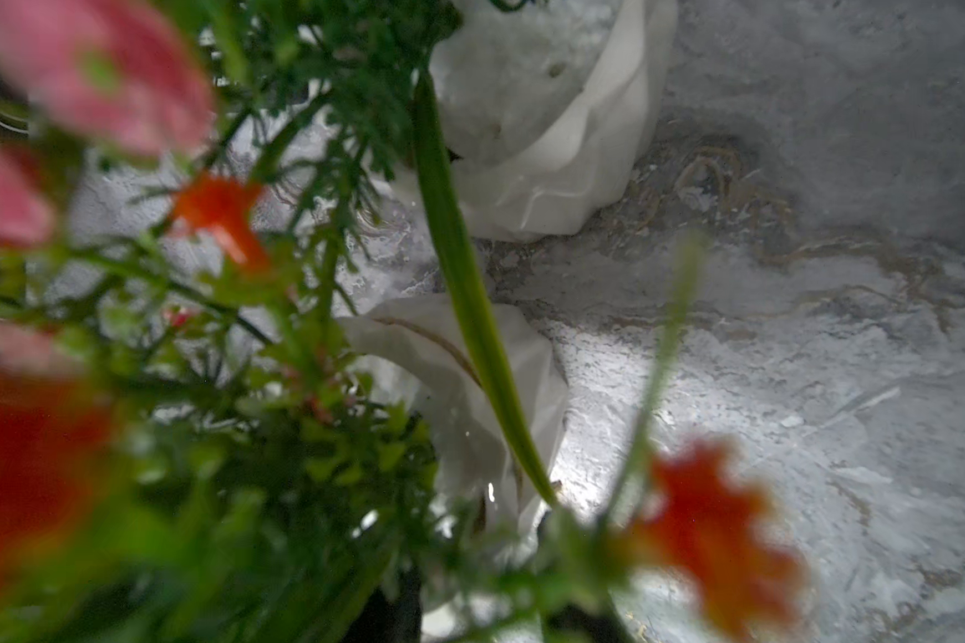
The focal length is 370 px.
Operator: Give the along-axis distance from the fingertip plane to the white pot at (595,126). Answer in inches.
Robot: 1.1
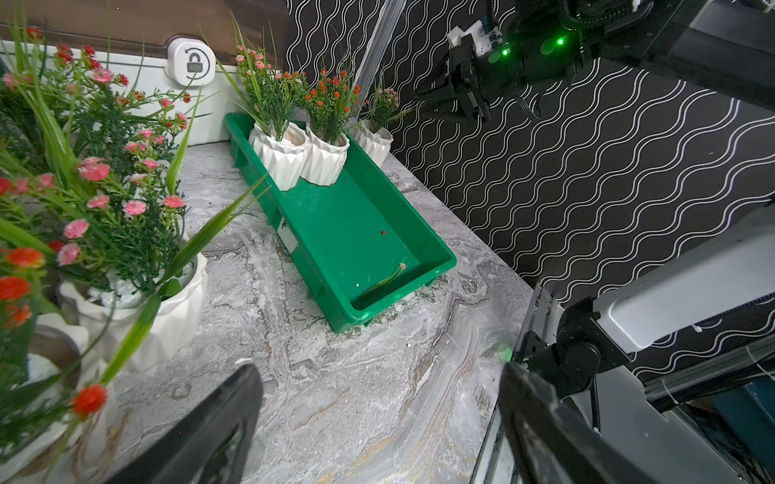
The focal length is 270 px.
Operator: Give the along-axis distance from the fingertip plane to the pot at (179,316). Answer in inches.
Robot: 3.9
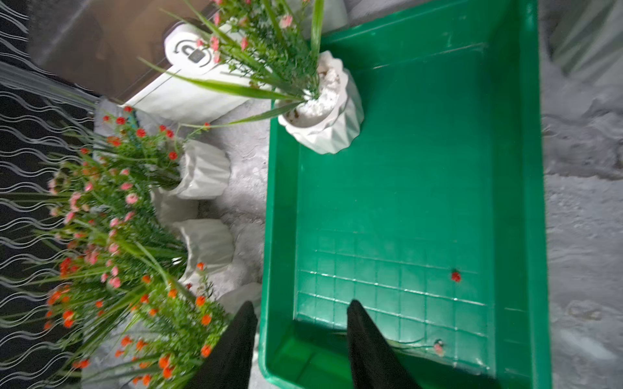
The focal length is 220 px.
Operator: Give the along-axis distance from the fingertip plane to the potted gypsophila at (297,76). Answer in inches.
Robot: 6.5
